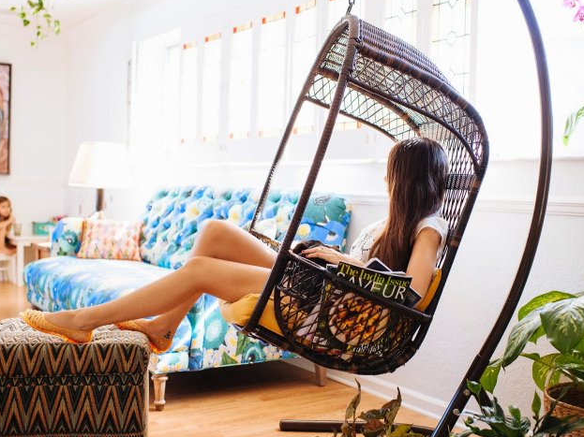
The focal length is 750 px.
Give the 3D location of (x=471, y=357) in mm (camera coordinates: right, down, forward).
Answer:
(724, 564, 3004)

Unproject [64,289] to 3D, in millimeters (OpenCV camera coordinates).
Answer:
(-1195, 374, 3966)

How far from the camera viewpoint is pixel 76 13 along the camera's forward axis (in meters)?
6.64

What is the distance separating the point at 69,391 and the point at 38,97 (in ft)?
18.6

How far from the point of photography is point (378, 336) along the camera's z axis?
2.17 meters

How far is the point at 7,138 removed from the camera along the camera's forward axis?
7.28 meters

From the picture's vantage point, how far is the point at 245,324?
7.21ft

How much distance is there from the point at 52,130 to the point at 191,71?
2780 millimetres

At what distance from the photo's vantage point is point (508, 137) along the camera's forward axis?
122 inches

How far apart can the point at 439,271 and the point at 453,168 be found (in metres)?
0.42

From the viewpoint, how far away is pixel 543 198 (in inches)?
88.6

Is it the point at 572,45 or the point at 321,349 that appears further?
the point at 572,45

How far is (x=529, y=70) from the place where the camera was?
3073 mm

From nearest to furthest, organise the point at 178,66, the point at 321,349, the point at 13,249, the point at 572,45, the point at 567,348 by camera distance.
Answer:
1. the point at 567,348
2. the point at 321,349
3. the point at 572,45
4. the point at 178,66
5. the point at 13,249

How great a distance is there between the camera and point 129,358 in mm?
2396

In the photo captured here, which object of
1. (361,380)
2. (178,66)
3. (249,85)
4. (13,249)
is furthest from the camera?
(13,249)

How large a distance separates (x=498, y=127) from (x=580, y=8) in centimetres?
63

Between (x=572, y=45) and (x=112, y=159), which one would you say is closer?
(x=572, y=45)

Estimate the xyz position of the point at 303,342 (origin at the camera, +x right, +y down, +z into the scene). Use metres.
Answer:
(0.03, 0.36, 2.15)

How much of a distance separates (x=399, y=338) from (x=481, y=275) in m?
0.89

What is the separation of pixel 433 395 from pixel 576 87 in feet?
4.62

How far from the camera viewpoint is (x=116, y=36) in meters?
6.27

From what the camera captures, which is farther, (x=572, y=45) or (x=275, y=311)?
(x=572, y=45)
